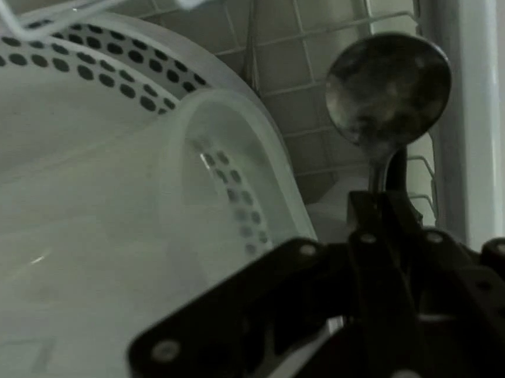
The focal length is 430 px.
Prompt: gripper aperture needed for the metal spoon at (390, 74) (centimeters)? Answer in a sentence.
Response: To grasp the metal spoon at (390, 74), the gripper must open about 4.2 cm.

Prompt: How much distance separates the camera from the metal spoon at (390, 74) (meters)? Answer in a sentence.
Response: The camera is separated from the metal spoon at (390, 74) by 0.156 m.

